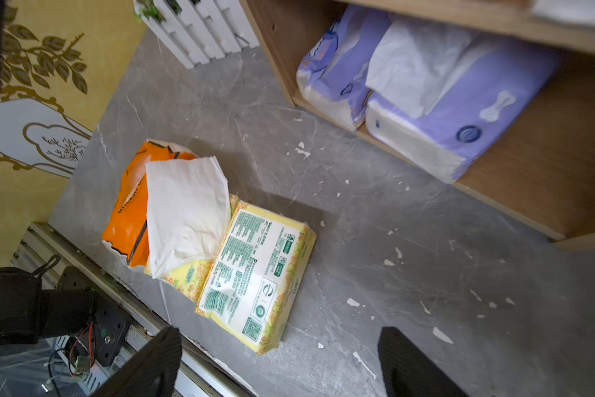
[request] Which direction, left or right in the image, do you nudge the green-labelled pack @ [257, 275] to move it nearer the orange pack @ [128, 207]?
[1] right [2] left
[reply] 2
[request] If the robot kept only the left half of the image, would the orange pack @ [128, 207] still be visible?
[1] no [2] yes
[reply] 2
